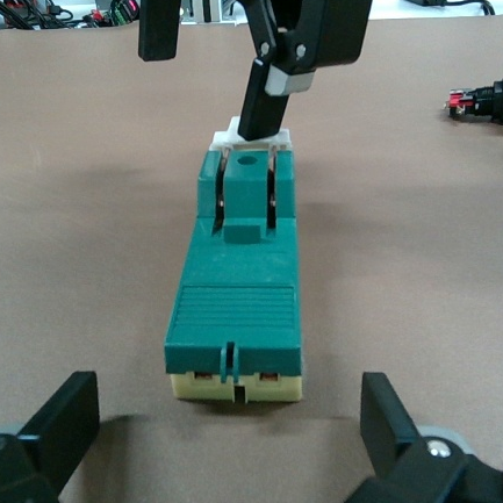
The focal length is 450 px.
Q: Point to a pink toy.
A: pink toy not visible
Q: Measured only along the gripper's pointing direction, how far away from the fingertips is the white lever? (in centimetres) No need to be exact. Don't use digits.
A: six centimetres
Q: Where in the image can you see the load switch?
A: (236, 284)
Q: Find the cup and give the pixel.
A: can't see any cup
